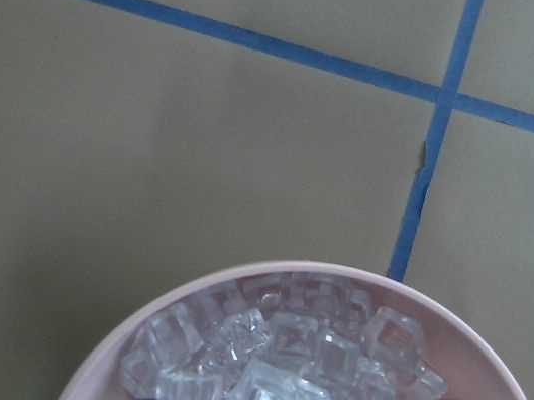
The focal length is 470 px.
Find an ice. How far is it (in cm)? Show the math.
Pixel: (176, 385)
Opposite edges: (157, 385), (222, 385)
Span in the image = 222 − 157 = 65 px
Actual span ≈ 2.9 cm
Depth = focal length × actual span / span in the image = 470 × 2.9 / 65 = 21.0 cm
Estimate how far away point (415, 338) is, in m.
0.225
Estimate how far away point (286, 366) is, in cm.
21.9
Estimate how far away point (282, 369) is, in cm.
21.8
